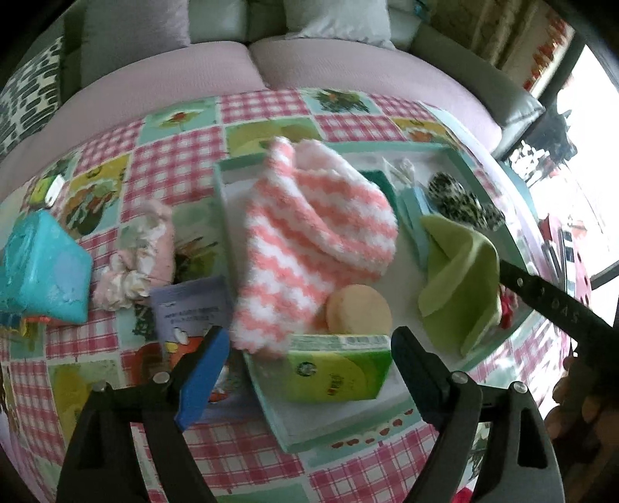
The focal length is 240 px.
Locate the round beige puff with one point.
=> (358, 310)
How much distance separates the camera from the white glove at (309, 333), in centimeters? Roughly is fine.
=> Can't see any white glove.
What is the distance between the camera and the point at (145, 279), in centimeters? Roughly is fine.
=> 15
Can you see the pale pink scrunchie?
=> Yes.
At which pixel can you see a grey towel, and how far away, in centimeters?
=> Not in view.
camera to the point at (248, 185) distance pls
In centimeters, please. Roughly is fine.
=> 21
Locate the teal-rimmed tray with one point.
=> (271, 410)
